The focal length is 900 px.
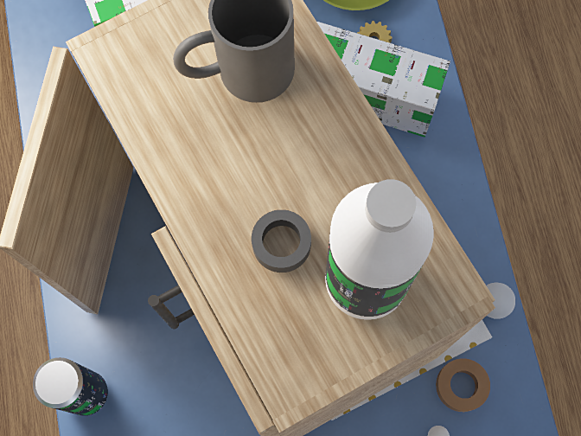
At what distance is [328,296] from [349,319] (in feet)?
0.085

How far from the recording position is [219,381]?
1065mm

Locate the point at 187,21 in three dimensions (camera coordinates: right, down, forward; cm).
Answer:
(-9.5, -18.1, 82.1)

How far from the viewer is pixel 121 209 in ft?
3.642

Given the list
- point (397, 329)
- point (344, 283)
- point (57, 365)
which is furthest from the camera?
point (57, 365)

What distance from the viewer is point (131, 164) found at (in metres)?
1.123

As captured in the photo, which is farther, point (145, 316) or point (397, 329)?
point (145, 316)

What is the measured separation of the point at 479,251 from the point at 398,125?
18.7 centimetres

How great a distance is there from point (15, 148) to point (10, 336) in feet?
1.426

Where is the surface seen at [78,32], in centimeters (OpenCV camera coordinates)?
(-28.4, -24.8, 119.3)

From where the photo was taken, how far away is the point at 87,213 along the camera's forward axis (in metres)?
0.968

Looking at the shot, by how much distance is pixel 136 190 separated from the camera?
1.131 m

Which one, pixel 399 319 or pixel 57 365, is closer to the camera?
pixel 399 319

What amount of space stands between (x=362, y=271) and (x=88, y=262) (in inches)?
19.51

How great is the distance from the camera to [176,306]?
1.090 meters

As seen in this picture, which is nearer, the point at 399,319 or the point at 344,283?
the point at 344,283

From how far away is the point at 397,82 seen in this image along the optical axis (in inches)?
42.01

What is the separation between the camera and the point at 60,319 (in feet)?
3.569

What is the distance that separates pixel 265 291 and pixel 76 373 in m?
0.294

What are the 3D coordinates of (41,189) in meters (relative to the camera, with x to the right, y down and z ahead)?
(-0.227, -0.026, 0.810)

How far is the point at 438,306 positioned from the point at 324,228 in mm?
115

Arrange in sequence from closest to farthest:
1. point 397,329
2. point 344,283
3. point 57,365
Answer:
point 344,283 → point 397,329 → point 57,365

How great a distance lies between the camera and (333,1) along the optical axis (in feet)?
3.879
